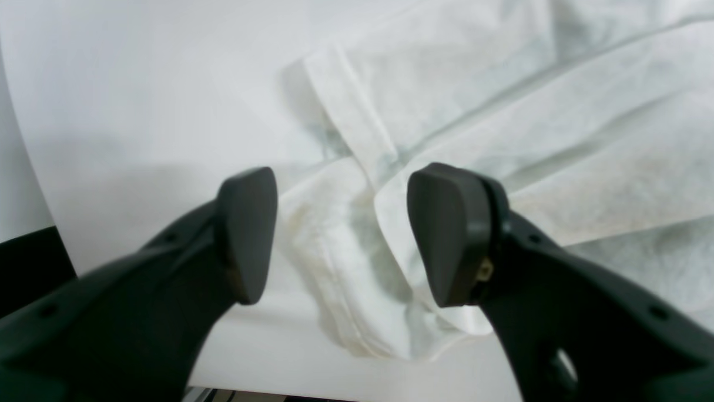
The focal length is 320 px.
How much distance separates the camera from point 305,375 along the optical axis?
233mm

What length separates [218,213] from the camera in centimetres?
8.3

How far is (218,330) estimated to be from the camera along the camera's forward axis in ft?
0.83

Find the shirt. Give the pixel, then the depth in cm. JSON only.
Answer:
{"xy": [342, 257], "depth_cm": 18.7}

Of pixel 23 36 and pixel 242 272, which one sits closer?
pixel 242 272

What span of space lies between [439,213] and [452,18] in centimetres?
10.1

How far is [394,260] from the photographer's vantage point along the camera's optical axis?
18.3 cm

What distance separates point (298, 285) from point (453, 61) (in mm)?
159

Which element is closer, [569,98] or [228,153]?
[569,98]

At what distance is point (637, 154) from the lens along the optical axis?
0.13 m

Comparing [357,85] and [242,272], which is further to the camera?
[357,85]

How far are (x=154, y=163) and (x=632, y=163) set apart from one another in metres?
0.27

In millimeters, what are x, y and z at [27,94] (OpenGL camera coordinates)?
(-263, 85, -253)

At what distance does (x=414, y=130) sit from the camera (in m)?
0.16

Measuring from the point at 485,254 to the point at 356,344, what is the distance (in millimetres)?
146

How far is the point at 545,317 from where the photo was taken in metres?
0.07

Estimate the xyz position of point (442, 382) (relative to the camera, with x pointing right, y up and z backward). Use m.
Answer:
(0.053, -0.113, -0.195)

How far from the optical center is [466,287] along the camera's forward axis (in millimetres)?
82
